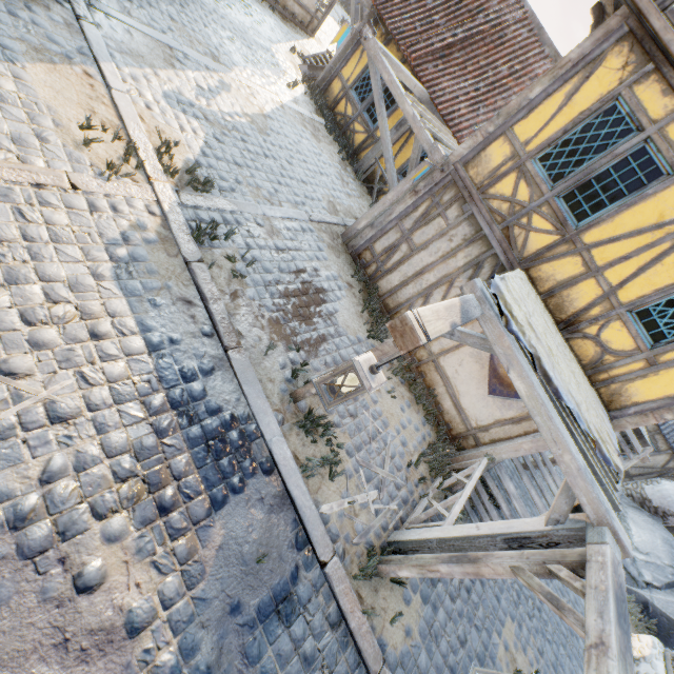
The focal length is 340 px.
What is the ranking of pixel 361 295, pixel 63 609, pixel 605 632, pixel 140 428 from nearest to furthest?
pixel 605 632 < pixel 63 609 < pixel 140 428 < pixel 361 295

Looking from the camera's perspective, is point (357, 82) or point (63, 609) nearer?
point (63, 609)

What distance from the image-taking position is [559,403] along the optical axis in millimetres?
4148

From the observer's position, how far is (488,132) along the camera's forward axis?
20.3 feet

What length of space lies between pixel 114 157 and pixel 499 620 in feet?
33.5

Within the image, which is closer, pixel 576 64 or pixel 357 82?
pixel 576 64

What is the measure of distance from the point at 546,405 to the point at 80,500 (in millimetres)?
4641

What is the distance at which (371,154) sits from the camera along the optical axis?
10.5 meters

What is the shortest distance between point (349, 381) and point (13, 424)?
2.97 meters

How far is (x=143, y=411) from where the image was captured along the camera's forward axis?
371 centimetres

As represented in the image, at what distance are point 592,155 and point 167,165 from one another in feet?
22.1

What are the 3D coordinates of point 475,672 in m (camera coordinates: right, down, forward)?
(1.13, 2.75, 2.76)

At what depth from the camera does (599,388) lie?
5.88 metres

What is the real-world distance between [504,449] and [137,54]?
400 inches

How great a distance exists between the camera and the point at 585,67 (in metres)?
5.25

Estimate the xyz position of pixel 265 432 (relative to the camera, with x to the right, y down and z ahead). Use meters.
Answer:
(-0.96, 1.29, 4.57)

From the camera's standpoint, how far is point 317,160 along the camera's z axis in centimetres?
948

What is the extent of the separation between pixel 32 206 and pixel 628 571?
18.2 metres

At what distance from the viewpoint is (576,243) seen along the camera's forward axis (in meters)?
5.68

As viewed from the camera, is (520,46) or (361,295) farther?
(520,46)

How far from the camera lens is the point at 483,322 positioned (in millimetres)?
3822

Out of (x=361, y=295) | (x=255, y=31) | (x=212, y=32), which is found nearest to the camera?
(x=361, y=295)

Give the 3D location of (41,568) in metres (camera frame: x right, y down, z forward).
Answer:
(-2.37, 1.86, 2.71)
